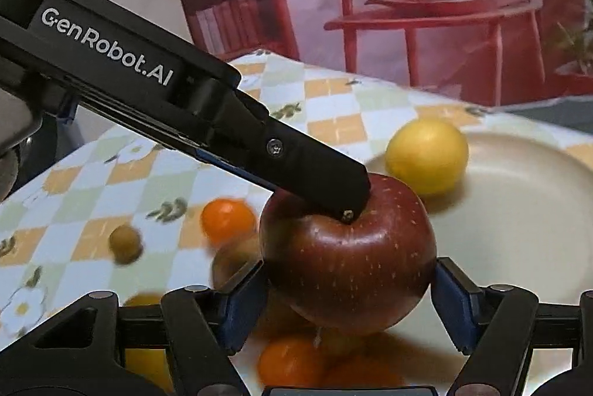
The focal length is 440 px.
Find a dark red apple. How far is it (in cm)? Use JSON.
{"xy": [358, 277], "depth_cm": 12.1}
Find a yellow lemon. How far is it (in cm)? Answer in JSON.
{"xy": [426, 152], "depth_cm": 29.3}
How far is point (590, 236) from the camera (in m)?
0.252
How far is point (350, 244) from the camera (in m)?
0.122
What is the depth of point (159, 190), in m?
0.393
